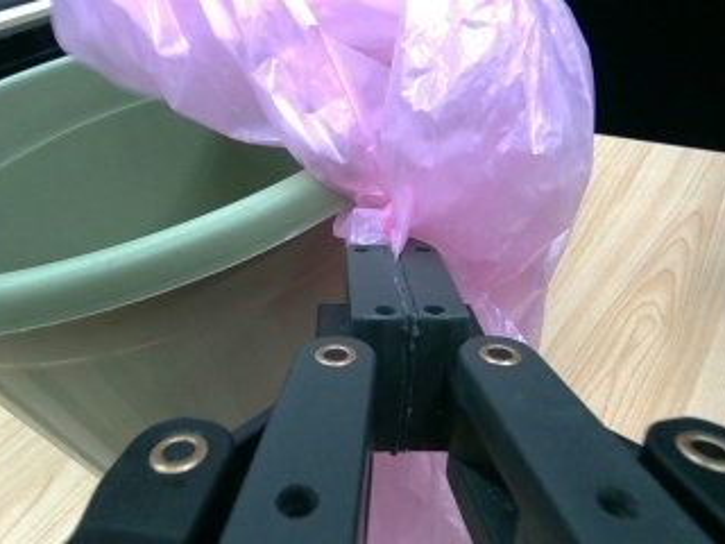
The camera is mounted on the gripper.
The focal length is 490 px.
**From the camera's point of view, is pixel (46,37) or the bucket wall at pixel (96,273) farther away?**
That's pixel (46,37).

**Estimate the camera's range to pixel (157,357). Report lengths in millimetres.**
That's 137 mm.

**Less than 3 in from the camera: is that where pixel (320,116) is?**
no

